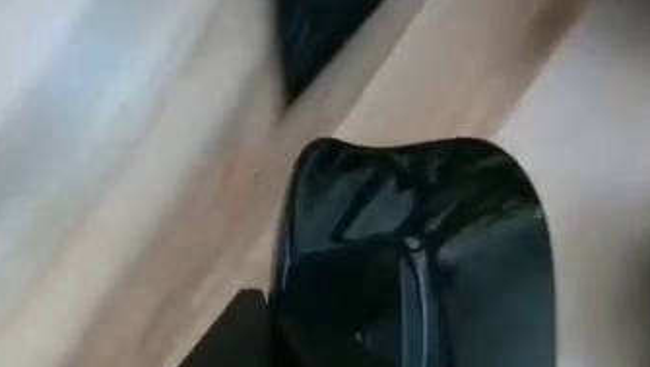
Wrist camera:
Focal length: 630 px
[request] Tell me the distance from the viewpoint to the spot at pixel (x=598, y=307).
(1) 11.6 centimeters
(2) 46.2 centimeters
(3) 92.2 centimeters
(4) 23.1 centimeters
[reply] (4)
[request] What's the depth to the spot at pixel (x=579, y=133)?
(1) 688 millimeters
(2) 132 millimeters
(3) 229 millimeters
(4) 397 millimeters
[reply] (3)
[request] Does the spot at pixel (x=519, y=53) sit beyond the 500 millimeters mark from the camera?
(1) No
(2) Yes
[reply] (1)
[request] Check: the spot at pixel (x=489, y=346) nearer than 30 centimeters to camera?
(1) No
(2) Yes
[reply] (2)
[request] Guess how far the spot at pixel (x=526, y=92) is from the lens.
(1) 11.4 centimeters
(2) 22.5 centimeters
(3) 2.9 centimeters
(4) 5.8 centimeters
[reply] (2)
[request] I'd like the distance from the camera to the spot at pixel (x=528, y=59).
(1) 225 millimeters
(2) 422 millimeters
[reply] (1)
